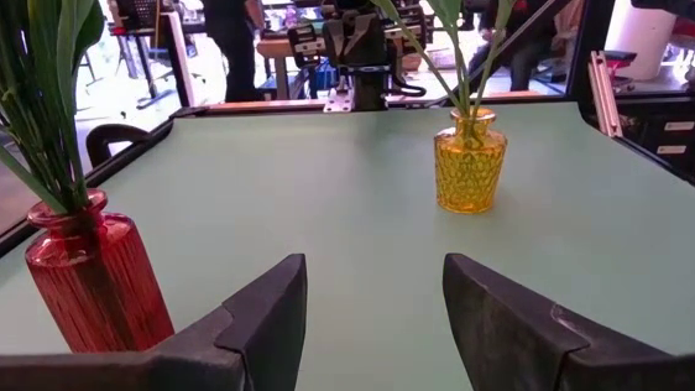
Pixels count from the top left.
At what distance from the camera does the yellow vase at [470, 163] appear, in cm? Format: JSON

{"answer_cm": 39.7}

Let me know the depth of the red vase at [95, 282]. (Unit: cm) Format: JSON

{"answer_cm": 19.5}

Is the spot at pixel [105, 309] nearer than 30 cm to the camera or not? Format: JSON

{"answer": true}

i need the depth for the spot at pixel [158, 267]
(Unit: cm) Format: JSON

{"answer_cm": 35.9}

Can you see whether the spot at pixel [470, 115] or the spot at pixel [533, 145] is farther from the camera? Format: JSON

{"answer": "spot at pixel [533, 145]"}

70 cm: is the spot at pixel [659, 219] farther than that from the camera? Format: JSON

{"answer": false}

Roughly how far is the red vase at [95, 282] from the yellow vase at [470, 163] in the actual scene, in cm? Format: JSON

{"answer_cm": 32.8}

